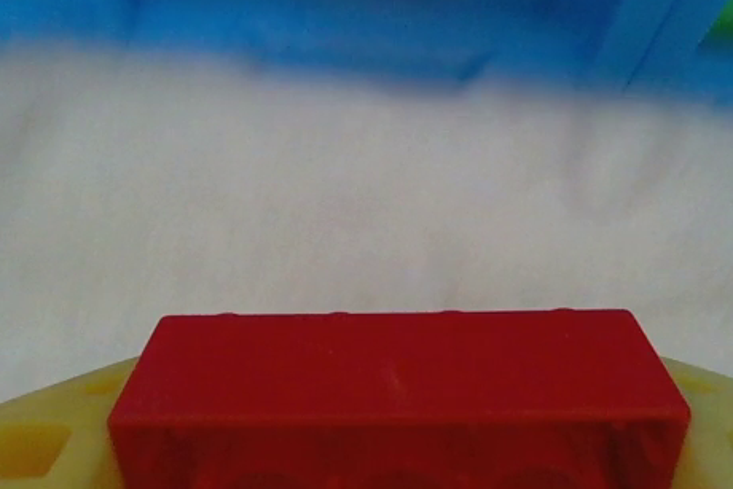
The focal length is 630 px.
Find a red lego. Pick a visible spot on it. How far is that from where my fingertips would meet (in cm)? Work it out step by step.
Where the fingertips would meet: at (394, 392), depth ≈ 9.3 cm
Red lego: at (531, 424), depth ≈ 6.6 cm
Forward = object depth - fingertip depth = 6.6 - 9.3 = -2.7 cm
Right of the fingertips ≈ 1.4 cm
Down from the fingertips ≈ -0.7 cm
Straight-line distance = √(forward² + right² + down²) = √((-2.7)² + 1.4² + (-0.7)²) = 3.1 cm
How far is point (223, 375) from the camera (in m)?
0.07
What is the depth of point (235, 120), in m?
0.23
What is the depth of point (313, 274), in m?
0.23
